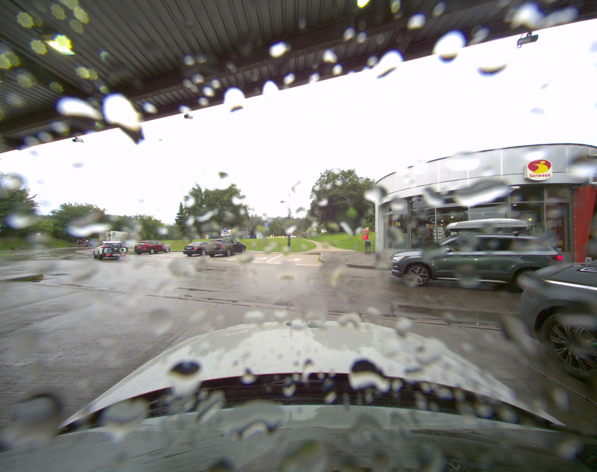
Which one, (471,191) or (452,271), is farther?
(471,191)

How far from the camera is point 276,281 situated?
789 cm

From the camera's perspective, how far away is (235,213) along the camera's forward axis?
174ft

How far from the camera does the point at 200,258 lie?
63.2ft

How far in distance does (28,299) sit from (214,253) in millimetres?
14216

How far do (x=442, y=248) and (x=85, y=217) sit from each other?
7542cm

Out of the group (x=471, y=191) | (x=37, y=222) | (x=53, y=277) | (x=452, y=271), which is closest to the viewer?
(x=452, y=271)

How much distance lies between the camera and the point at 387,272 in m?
9.40

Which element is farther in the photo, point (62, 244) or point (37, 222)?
point (62, 244)

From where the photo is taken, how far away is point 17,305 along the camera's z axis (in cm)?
540

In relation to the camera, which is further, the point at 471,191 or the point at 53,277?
the point at 471,191

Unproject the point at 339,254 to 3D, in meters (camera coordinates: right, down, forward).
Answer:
(3.08, 1.37, 17.16)

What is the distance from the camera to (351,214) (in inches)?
1673

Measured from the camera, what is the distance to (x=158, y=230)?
79.6m

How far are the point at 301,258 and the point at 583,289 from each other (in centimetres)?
1435

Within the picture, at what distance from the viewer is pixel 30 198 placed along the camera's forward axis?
41.9 m

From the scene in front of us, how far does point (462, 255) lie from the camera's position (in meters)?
6.46

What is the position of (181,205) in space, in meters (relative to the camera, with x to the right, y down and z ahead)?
(-24.68, -6.33, 48.01)

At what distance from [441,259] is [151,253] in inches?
1198

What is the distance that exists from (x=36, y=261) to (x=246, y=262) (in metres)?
52.4

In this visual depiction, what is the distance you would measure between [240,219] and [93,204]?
41839mm

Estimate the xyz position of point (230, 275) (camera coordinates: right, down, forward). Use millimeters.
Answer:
(-2744, 1591, 9196)

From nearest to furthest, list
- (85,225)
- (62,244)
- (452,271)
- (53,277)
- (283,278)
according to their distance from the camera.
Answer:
1. (452,271)
2. (283,278)
3. (53,277)
4. (62,244)
5. (85,225)
